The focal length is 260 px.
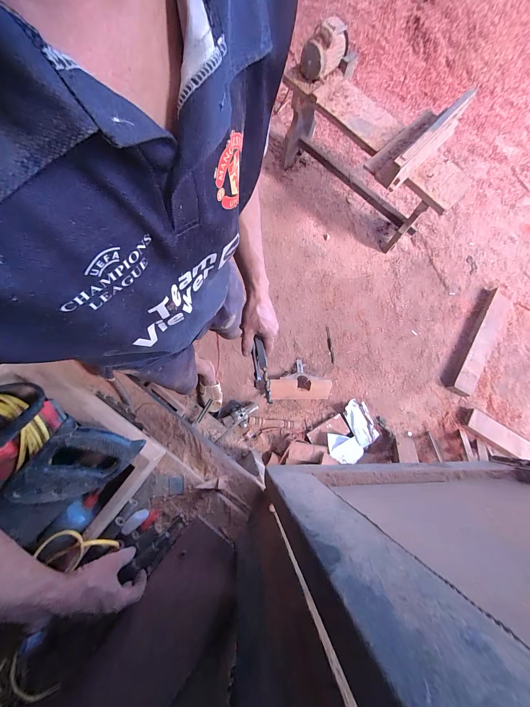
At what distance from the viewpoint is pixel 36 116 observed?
11.1 centimetres

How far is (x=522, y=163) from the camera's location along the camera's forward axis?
177.9cm

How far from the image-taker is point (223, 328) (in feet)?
2.405

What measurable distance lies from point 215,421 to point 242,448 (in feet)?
0.562

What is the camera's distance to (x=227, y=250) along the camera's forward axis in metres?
0.339

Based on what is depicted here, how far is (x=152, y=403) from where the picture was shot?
56.7 cm

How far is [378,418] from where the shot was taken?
1.303 meters

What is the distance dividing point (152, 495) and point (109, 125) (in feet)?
1.830

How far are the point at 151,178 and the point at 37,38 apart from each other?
0.245ft

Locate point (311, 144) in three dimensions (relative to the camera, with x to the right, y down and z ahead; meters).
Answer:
(0.302, -1.340, 1.649)

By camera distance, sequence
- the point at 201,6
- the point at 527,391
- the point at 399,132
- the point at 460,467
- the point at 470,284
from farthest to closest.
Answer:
the point at 470,284, the point at 527,391, the point at 399,132, the point at 460,467, the point at 201,6

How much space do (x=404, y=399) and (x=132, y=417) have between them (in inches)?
51.07

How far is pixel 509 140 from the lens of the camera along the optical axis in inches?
71.47

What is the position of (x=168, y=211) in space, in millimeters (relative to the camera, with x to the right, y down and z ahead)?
(-77, -113, 204)

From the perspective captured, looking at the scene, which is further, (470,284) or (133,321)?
(470,284)

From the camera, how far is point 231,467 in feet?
1.810

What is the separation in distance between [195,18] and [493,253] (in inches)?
81.38

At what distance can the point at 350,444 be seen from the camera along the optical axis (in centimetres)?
120.1

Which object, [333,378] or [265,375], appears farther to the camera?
[333,378]

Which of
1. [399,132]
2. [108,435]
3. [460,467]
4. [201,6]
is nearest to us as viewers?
[201,6]

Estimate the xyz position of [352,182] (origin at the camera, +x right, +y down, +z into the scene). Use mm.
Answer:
(540, -1054, 1579)

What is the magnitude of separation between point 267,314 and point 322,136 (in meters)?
1.791

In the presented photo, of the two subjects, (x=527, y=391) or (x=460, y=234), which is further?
(x=460, y=234)
